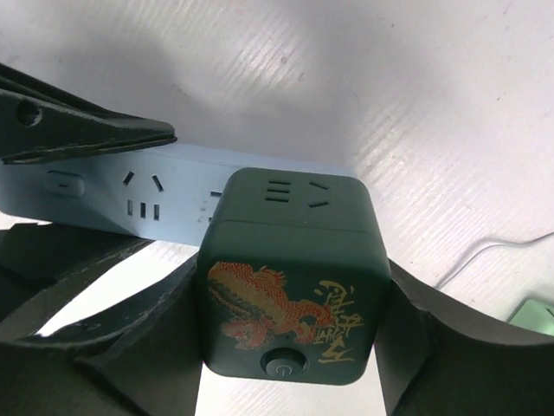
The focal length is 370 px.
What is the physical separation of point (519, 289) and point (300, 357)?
0.18 meters

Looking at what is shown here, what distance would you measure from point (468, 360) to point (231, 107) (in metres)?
0.16

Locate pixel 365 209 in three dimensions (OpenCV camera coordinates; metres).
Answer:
(0.030, 0.000, 0.125)

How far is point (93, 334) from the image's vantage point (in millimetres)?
69

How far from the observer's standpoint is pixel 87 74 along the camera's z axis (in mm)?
191

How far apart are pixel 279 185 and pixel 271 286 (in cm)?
4.3

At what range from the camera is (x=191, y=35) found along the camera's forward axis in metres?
0.18

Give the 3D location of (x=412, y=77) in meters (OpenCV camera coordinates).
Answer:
(0.066, -0.064, 0.180)

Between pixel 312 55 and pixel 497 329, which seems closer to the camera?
pixel 497 329

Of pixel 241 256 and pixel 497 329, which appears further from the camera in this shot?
pixel 241 256

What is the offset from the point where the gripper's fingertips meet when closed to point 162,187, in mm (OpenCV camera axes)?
(-59, -28, 25)

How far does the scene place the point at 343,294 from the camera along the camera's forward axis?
103mm

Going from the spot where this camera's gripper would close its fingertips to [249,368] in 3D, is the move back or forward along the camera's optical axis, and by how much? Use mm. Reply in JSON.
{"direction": "back", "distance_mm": 31}

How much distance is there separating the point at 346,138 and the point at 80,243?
0.452ft

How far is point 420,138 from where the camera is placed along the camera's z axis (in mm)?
191

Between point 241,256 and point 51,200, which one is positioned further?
point 51,200

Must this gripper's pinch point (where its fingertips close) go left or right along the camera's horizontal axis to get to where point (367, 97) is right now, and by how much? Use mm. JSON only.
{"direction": "right", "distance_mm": 39}

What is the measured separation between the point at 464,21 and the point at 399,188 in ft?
0.28

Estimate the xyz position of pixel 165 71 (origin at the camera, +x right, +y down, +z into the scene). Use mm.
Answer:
(-55, -67, 188)

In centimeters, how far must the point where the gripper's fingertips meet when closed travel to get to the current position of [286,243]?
4.5

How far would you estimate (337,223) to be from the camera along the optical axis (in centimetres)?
11.6

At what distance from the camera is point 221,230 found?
10.8 cm

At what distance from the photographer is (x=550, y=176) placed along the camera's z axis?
0.19 m

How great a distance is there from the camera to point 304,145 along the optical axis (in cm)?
19.7

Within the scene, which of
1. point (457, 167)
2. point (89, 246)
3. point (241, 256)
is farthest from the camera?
point (457, 167)

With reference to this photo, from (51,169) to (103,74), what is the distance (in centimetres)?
5.4

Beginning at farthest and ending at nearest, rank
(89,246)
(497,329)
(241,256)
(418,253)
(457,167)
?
(418,253)
(457,167)
(89,246)
(241,256)
(497,329)
